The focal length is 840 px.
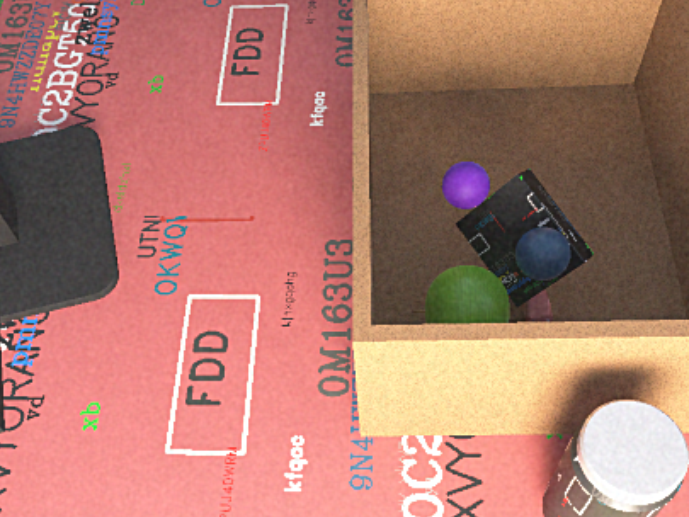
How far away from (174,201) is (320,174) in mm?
150

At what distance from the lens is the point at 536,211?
69.4 centimetres

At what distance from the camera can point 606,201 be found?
82.0 centimetres

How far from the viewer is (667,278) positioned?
77.0 centimetres

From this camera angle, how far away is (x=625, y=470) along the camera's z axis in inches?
20.80

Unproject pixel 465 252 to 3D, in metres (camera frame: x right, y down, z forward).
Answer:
(0.113, -0.005, 0.795)

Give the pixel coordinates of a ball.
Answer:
(543,254)

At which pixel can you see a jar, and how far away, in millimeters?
[614, 478], 526 millimeters

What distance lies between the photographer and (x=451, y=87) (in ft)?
2.971

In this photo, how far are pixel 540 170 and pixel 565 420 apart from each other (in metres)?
0.277

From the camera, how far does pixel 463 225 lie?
2.397 ft

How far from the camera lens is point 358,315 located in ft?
1.874

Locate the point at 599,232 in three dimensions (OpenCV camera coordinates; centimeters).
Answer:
(24.0, -2.4, 80.1)

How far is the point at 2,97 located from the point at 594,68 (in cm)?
63.9

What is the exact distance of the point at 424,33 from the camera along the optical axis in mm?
844
